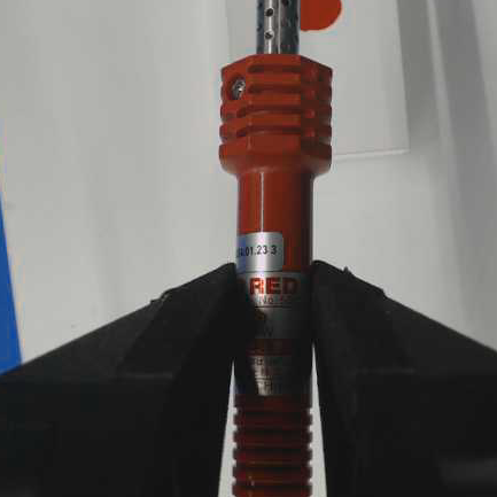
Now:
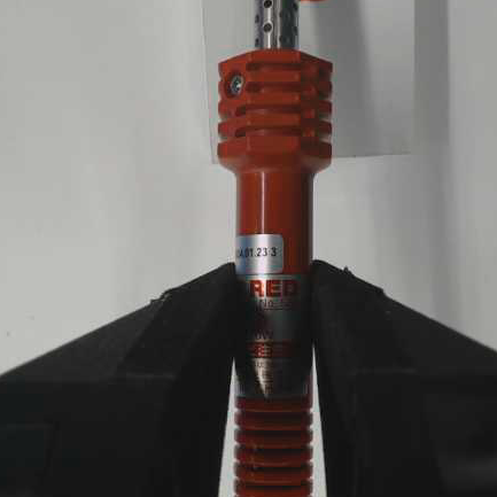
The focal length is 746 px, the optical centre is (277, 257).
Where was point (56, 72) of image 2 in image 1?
[113, 106]
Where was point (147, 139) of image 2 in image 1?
[188, 157]
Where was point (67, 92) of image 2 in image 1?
[121, 122]
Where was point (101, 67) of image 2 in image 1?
[149, 100]
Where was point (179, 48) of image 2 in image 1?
[212, 82]
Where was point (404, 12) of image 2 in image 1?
[394, 36]
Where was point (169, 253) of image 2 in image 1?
[209, 252]
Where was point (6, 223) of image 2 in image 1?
[71, 232]
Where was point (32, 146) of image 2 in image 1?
[93, 167]
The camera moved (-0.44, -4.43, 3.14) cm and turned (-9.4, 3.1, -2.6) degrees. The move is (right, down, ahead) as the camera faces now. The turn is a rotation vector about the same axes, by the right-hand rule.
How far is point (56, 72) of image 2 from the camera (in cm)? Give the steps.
In image 1: (113, 106)
Lens distortion: small
With the camera's turn undone = (113, 106) rotated by (9.4, -3.1, 2.6) degrees = (71, -39)
Shift in y = -39 - 72 = -111 px
Pixels from centre = -39 - 257 = -296 px
Depth = (focal length × move down - pixels from centre × move ahead) / shift = (746 × (-4.43) - (-296) × 3.14) / (-111) = (-3304.78 - (-929.44)) / (-111) = -2375.34 / (-111) = 21.4 cm
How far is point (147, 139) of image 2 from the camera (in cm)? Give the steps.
In image 1: (188, 157)
Lens distortion: small
With the camera's turn undone = (188, 157) rotated by (9.4, -3.1, 2.6) degrees = (150, 22)
Shift in y = 22 - 139 = -117 px
Pixels from centre = 22 - 257 = -235 px
Depth = (focal length × move down - pixels from centre × move ahead) / shift = (746 × (-4.43) - (-235) × 3.14) / (-117) = (-3304.78 - (-737.9)) / (-117) = -2566.88 / (-117) = 21.9 cm
